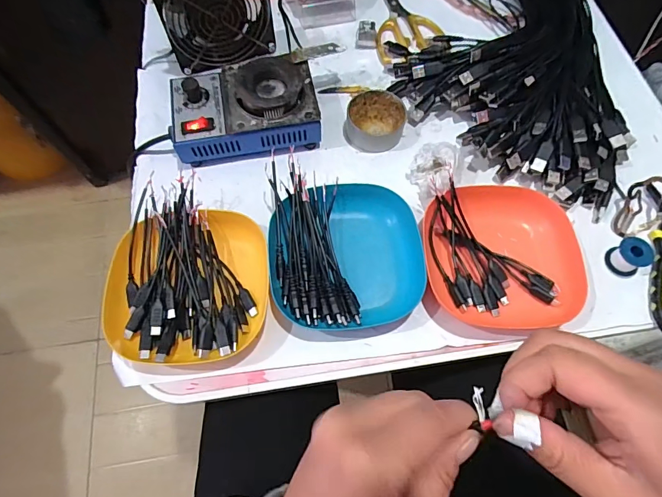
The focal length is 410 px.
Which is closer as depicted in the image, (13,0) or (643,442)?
(643,442)

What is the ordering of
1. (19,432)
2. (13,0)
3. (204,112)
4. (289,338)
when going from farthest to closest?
(19,432)
(13,0)
(204,112)
(289,338)

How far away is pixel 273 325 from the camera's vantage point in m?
0.372

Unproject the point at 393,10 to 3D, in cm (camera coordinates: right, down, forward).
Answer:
(8.2, -31.2, 54.4)

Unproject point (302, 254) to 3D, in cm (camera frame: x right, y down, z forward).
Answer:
(-2.6, 0.5, 38.1)

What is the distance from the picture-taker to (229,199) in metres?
0.431

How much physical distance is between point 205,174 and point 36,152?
81.6 cm

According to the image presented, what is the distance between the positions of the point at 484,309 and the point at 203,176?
0.311 m

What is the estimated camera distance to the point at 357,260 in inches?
15.75

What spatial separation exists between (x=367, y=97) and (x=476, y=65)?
120mm

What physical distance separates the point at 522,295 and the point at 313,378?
0.204 meters

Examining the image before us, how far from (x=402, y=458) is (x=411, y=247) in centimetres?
23.3

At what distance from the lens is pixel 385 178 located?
1.446 ft

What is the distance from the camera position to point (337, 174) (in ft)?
1.446

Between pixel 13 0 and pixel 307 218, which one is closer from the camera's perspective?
pixel 307 218

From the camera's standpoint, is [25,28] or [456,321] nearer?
[456,321]

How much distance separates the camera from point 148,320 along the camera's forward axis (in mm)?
354

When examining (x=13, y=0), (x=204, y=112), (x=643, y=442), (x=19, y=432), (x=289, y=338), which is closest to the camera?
(x=643, y=442)

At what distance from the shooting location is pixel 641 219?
41.8cm

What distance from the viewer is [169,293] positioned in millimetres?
364

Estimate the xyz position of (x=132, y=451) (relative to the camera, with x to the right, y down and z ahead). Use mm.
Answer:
(-395, 402, 823)

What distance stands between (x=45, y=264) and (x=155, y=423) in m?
0.470

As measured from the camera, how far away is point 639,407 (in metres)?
0.174
